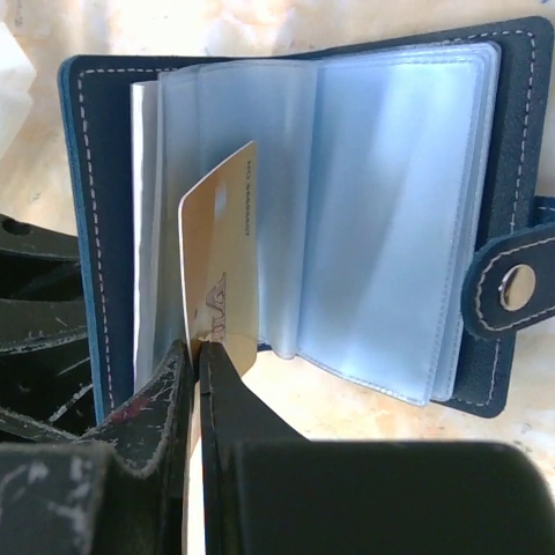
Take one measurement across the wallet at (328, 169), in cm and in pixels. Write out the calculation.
Real size ≈ 10.1 cm
Edges: (319, 51), (346, 377)
Apparent size = sqrt((346 - 319)^2 + (377 - 51)^2) = 327 px
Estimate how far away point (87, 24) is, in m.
0.199
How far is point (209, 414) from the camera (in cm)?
9.0
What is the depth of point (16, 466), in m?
0.033
